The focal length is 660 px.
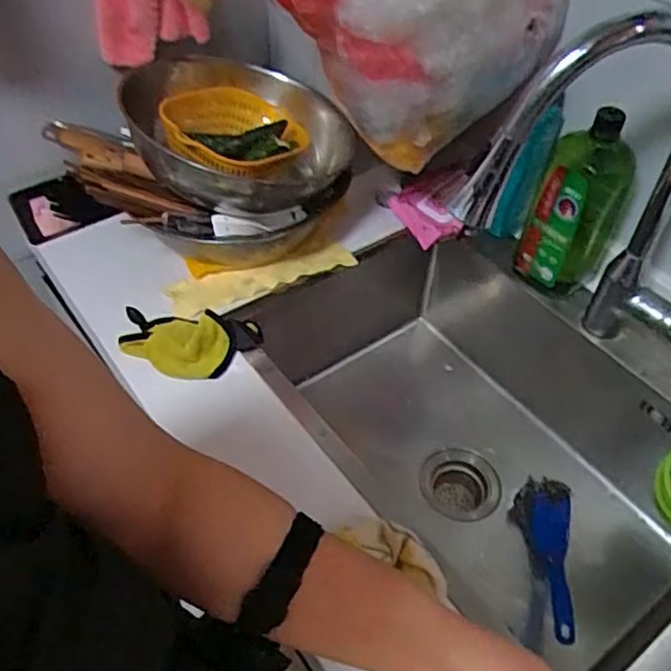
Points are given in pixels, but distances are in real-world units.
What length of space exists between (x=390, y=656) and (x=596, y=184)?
0.608m

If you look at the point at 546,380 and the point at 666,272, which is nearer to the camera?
the point at 666,272

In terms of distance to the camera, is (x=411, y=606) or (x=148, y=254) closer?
(x=411, y=606)

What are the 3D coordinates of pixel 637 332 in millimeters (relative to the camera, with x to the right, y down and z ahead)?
(371, -4, 808)

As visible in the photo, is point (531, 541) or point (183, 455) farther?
point (531, 541)

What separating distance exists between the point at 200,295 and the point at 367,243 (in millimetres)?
256

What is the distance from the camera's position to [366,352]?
1070mm

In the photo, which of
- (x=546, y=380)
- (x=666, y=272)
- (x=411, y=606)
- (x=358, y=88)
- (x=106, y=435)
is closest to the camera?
(x=106, y=435)

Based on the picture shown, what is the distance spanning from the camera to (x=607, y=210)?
0.812 m

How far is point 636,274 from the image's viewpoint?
782mm

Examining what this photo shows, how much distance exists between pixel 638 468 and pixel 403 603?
57.6 cm

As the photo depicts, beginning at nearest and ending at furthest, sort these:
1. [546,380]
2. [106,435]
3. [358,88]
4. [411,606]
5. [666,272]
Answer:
[106,435], [411,606], [358,88], [666,272], [546,380]

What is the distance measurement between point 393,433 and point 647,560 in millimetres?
378

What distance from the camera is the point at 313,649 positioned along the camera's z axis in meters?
0.414

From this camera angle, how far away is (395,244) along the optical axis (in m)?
0.966

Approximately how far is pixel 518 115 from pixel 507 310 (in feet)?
1.376

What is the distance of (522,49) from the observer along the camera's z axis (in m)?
0.816

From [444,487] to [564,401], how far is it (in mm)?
211

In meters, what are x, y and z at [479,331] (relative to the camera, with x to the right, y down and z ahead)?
(0.228, -0.006, 1.040)

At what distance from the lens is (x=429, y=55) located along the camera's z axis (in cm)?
70.7

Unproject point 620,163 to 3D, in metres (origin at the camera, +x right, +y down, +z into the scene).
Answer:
(0.329, -0.199, 0.757)

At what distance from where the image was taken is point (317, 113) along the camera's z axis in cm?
93.6

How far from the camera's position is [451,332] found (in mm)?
1084
